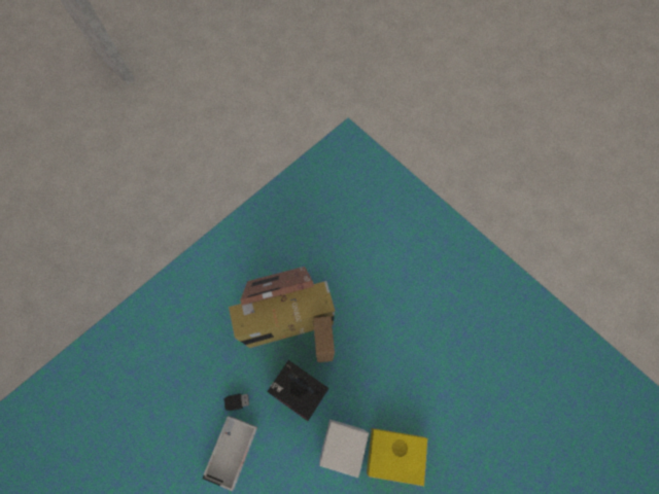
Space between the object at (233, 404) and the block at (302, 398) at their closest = 2.8 cm
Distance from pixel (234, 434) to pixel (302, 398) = 10.2 cm
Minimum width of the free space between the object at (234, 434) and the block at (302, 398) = 4.3 cm
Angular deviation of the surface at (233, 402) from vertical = 89°
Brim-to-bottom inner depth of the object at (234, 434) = 1.1 cm
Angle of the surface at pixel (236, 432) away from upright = 90°
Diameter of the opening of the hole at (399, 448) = 1.9 cm
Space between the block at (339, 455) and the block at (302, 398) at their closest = 2.2 cm
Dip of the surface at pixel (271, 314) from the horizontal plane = 0°
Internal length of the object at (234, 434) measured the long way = 7.1 cm
